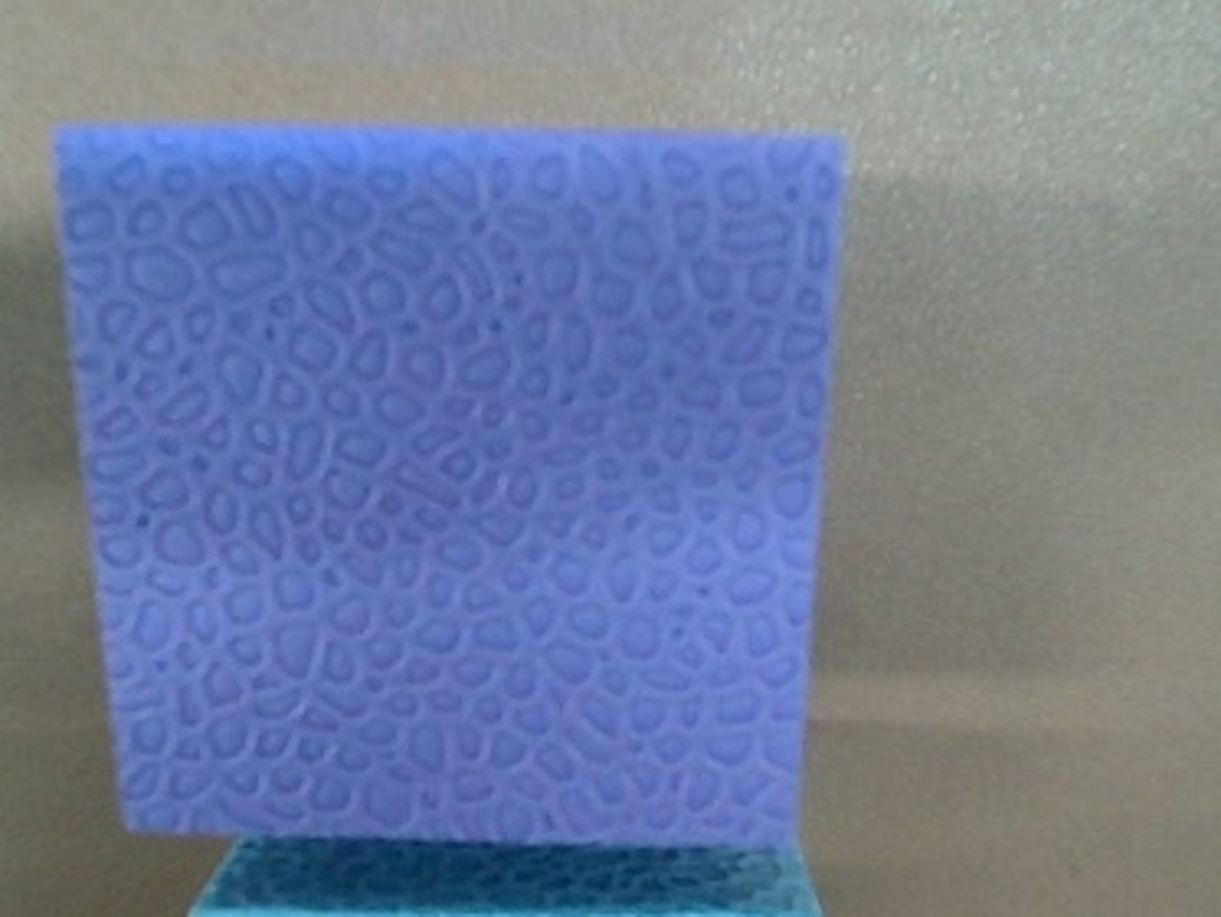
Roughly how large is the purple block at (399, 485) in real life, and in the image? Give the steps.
Physical size: about 5.8 cm
Endpoints: (85, 482), (815, 491)
Size in pixels = sqrt((815 - 85)^2 + (491 - 482)^2) = 730 px
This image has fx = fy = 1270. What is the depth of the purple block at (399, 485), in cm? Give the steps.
Distance from the camera = focal length * physical size / size in pixels = 1270 * 5.8 / 730 = 10.1 cm
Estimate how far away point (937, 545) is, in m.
0.164
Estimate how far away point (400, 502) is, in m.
0.100
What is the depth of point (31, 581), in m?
0.166
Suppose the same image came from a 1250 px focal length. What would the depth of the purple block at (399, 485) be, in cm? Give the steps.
Distance from the camera = focal length * physical size / size in pixels = 1250 * 5.8 / 730 = 9.9 cm
